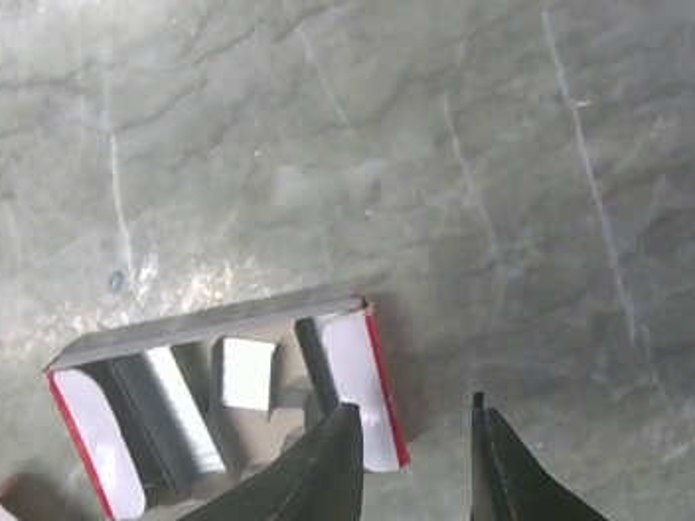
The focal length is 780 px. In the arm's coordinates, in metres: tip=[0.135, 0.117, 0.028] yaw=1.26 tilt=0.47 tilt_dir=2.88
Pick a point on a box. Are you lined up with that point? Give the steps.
Box: at (176, 405)
Going straight down, the gripper lands at: (422, 373)
Error right in the picture ≈ -0.054 m
Error up in the picture ≈ -0.007 m
Picture right, in the arm's axes = (cos(yaw), sin(yaw)) = (cos(1.26), sin(1.26)) = (0.306, 0.952)
Picture up, in the arm's axes = (-sin(yaw), cos(yaw)) = (-0.952, 0.306)
Move = error right × picture right + error up × picture up = -0.054 × (0.306, 0.952) + (-0.007) × (-0.952, 0.306) = (-0.010, -0.054) m
Target = tip + move = (0.135, 0.117) + (-0.010, -0.054) = (0.125, 0.063) m
Length of the move = √((-0.010)² + (-0.054)²) = 0.055 m
Lined up (within 0.02 m)? 0.055 ≥ 0.02, so no
